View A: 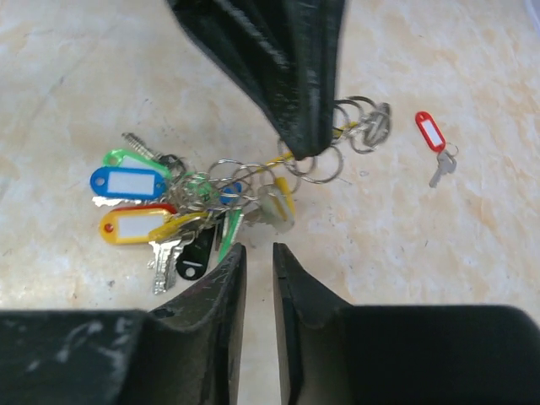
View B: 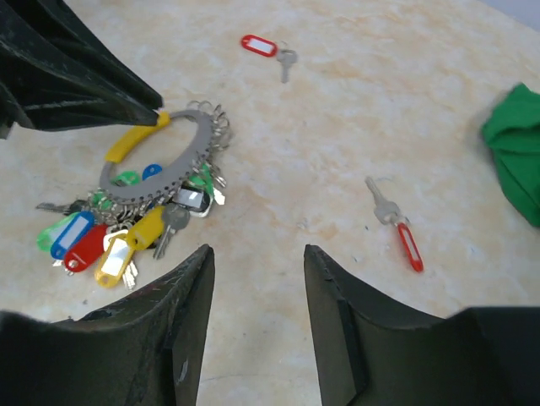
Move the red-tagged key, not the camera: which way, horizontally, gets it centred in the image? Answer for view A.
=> Left
